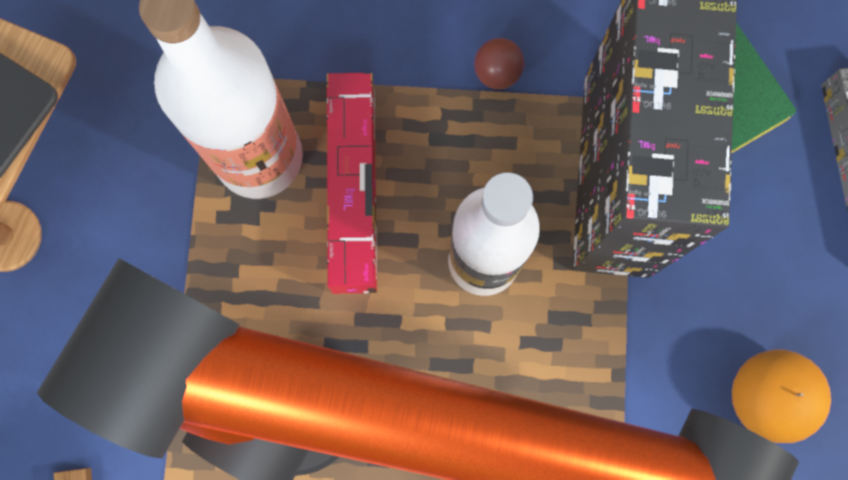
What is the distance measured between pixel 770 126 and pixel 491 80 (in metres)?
0.24

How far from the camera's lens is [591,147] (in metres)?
0.76

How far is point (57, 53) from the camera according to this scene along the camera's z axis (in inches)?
28.07

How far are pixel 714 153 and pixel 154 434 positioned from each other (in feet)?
1.22

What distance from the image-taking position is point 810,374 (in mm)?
731

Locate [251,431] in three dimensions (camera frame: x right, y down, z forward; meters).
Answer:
(-0.091, 0.102, 0.509)

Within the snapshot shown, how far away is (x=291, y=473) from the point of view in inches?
23.27

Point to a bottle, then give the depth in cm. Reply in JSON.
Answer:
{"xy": [493, 235], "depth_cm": 62.5}

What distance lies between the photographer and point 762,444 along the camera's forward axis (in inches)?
22.98

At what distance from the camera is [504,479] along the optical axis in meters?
0.55

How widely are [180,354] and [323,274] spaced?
1.077 ft

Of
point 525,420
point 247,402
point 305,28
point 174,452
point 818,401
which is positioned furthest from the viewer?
point 305,28

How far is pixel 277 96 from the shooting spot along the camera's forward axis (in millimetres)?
683

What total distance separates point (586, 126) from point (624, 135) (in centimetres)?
17.9

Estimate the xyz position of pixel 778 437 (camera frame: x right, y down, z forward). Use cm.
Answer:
(27.2, 15.1, 73.6)

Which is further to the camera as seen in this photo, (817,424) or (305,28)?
(305,28)

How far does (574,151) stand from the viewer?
0.83m

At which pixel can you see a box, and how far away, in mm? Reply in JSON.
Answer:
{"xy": [351, 183], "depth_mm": 772}

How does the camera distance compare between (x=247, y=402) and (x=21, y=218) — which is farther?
(x=21, y=218)
